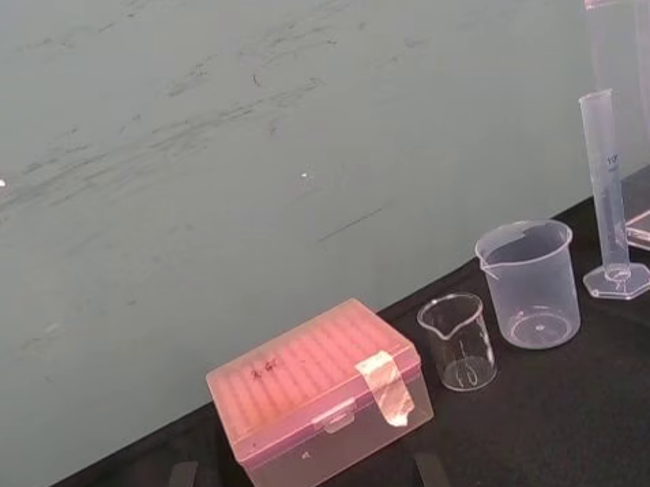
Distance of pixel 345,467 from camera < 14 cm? No
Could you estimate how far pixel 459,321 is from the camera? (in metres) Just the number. 0.331
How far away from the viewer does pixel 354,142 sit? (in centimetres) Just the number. 68.5
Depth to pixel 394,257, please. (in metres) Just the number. 0.743
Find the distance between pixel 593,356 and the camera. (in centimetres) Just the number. 31.9
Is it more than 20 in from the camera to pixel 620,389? No
